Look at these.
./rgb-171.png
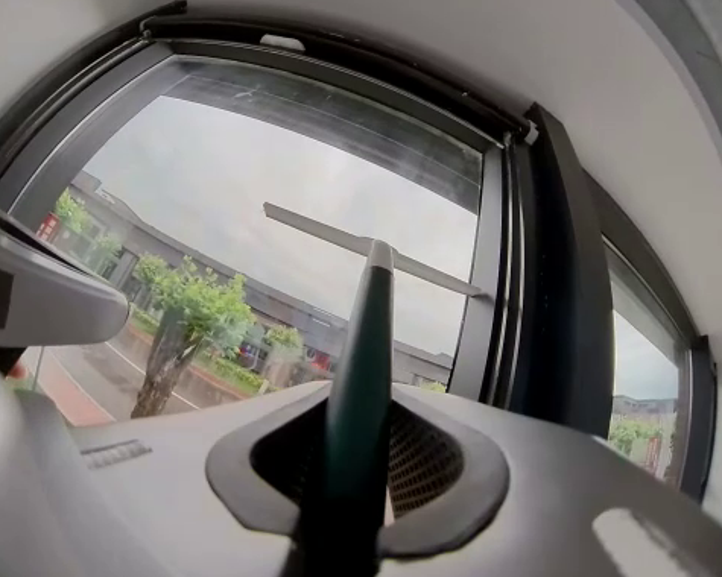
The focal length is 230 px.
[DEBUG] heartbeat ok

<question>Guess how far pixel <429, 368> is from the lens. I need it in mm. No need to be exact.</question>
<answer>247 millimeters</answer>
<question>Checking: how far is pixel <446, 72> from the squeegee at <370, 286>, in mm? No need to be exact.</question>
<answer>361 millimeters</answer>
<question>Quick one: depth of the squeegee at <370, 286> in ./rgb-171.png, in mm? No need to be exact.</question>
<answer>127 millimeters</answer>
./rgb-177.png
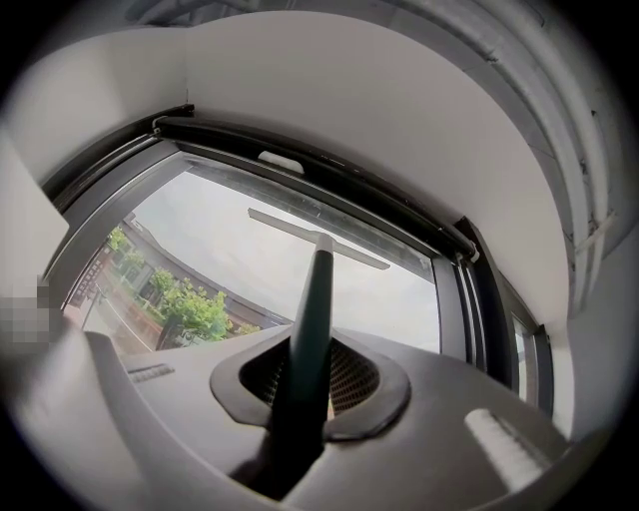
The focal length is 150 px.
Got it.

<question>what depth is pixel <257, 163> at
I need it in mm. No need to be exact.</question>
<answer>221 millimeters</answer>
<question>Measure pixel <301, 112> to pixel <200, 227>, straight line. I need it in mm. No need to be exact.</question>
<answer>323 millimeters</answer>
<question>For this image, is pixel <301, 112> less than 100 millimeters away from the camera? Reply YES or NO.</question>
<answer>NO</answer>
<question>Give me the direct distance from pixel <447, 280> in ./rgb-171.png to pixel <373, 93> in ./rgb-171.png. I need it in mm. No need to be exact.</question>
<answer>369 millimeters</answer>
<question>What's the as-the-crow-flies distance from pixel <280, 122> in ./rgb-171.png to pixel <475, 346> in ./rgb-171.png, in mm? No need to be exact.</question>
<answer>424 millimeters</answer>
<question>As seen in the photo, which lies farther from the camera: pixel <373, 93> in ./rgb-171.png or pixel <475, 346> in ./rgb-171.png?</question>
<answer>pixel <373, 93> in ./rgb-171.png</answer>
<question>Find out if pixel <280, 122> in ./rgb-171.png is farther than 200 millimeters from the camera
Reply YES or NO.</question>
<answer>YES</answer>
